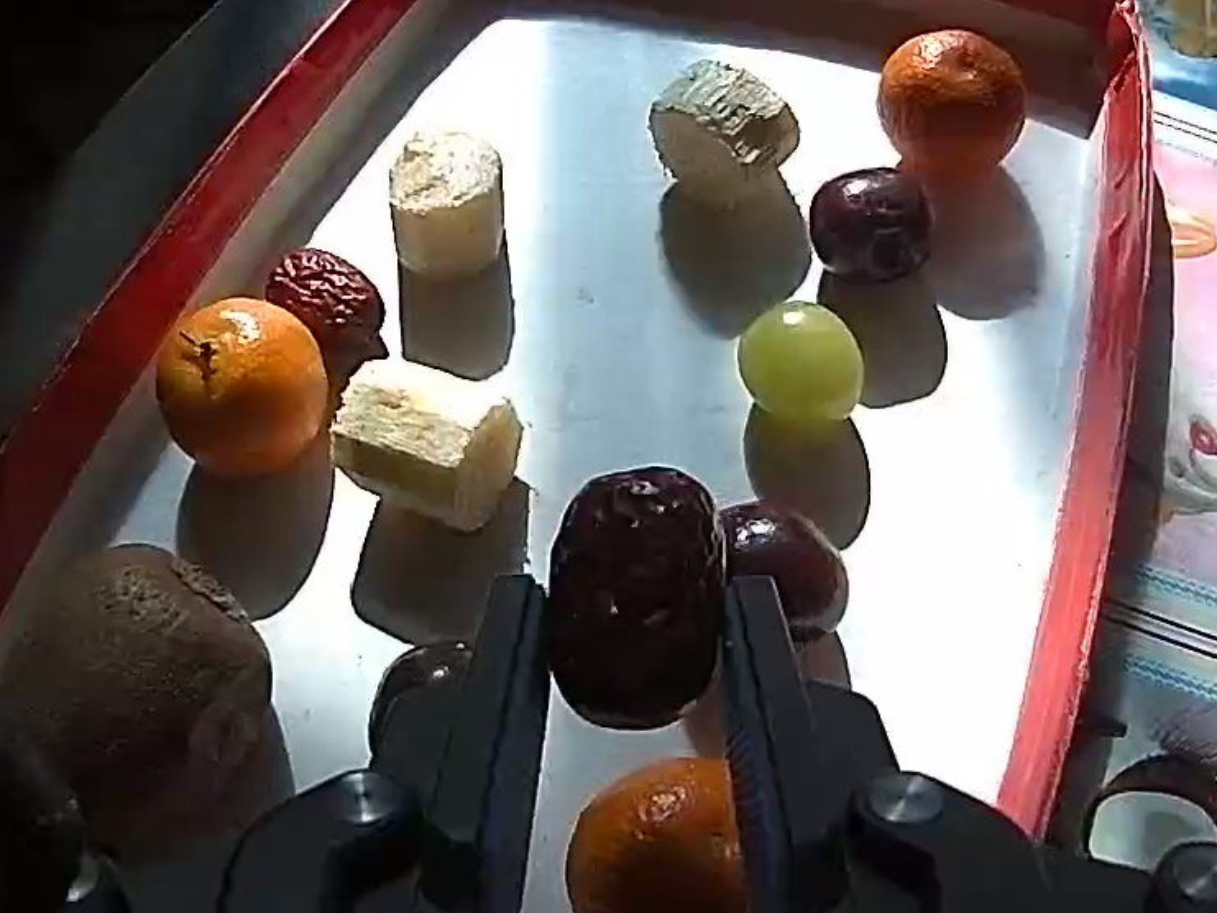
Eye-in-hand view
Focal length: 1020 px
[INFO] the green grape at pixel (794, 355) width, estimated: 2.4 centimeters.
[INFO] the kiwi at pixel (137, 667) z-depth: 14.5 centimeters.
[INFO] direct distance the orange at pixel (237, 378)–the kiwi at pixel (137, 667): 6.1 centimeters.
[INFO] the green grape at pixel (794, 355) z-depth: 19.1 centimeters.
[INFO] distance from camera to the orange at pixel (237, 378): 18.5 centimeters.
